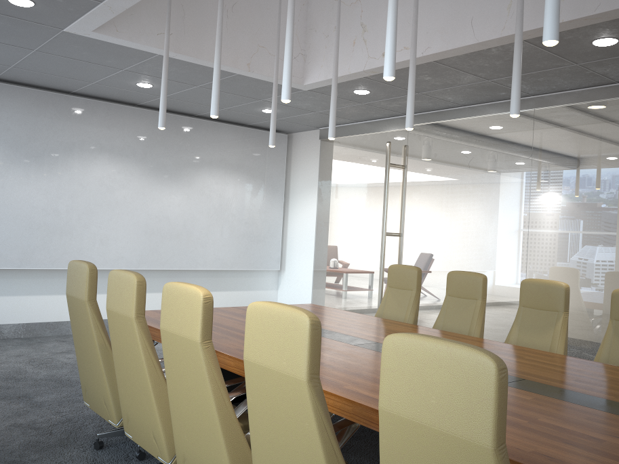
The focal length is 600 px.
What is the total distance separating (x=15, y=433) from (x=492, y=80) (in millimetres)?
5787

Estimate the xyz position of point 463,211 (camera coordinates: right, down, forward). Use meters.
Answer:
(2.05, -0.28, 8.05)

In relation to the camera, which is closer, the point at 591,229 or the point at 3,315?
the point at 591,229

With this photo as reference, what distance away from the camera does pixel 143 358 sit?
3517mm

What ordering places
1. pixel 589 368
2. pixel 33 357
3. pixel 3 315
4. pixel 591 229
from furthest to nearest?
pixel 3 315
pixel 33 357
pixel 591 229
pixel 589 368

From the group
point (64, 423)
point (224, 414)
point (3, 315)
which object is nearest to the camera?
point (224, 414)

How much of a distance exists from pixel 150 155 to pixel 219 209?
1499mm

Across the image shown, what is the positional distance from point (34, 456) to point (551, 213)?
19.2ft

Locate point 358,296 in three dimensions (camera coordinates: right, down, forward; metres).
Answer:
(0.78, 1.01, 9.50)

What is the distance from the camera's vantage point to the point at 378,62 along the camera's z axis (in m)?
6.35

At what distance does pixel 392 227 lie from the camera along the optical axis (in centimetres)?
901

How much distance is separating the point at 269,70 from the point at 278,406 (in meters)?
5.23

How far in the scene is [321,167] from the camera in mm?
10330

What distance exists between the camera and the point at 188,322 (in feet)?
9.79

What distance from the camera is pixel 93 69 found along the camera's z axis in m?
7.14

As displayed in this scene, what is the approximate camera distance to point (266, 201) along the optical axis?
421 inches

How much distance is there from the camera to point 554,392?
3360 mm

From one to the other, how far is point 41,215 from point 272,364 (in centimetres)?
688

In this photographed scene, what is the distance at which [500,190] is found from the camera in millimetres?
7634

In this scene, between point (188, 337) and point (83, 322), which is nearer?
point (188, 337)

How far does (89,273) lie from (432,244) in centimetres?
538

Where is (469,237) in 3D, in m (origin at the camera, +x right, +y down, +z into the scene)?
(2.11, 0.07, 7.96)

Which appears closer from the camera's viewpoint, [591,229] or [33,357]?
[591,229]
